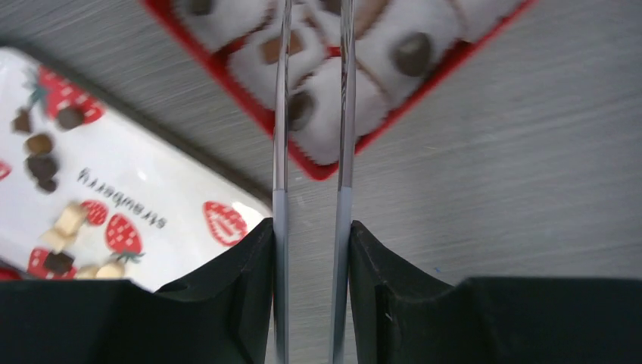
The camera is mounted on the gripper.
Query: Which sits further from the lens, the point at 28,347 or the red box at pixel 227,83?
Result: red box at pixel 227,83
Query: Would you say the point at 476,268 lies more than 15cm from where the camera is? Yes or no?
Result: yes
Query: Range to the point at 379,257? In cm, please.
Result: 9.8
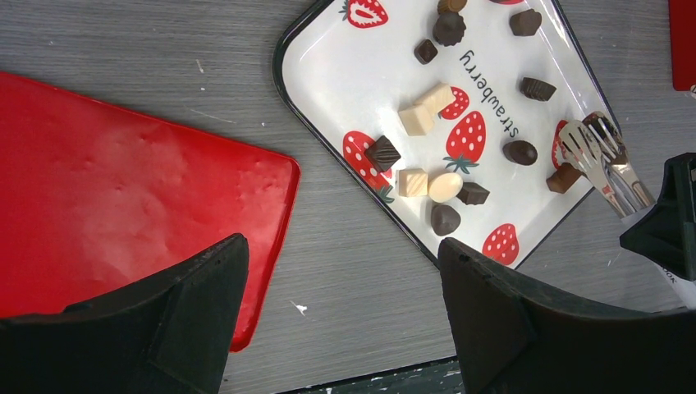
Query: Which sits further from the lens, the grey table at pixel 124,42 or the point at 460,258?
Result: grey table at pixel 124,42
Query: Would you say the red sheet at pixel 124,198 lies more than 40cm from where the camera is? Yes or no?
Result: no
Query: Range to the point at 229,319? In cm, please.
Result: 12.5
